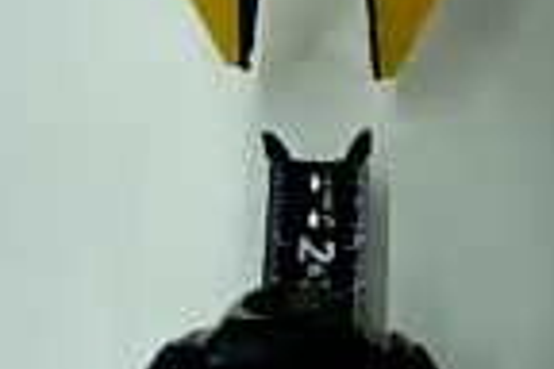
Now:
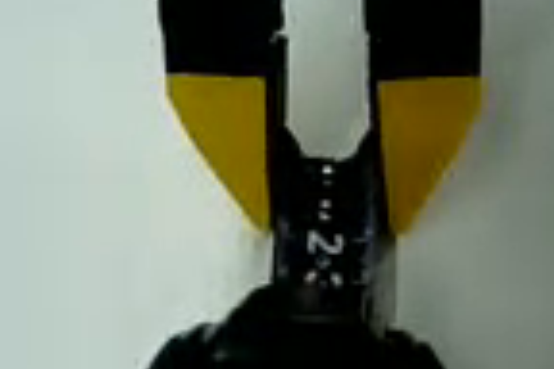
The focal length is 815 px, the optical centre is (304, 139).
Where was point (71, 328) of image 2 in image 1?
[62, 321]
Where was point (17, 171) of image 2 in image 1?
[7, 161]
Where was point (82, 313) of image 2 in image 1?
[74, 305]
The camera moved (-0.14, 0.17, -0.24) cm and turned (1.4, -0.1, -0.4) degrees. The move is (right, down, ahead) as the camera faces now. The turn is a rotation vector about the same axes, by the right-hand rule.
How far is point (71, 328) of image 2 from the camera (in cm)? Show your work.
Same point in image 1: (62, 321)
Lens distortion: too large to triangulate
Depth by eye ≈ 17.9 cm
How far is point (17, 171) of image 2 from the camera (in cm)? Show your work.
Same point in image 1: (7, 161)
Lens distortion: too large to triangulate
Depth by eye ≈ 20.5 cm
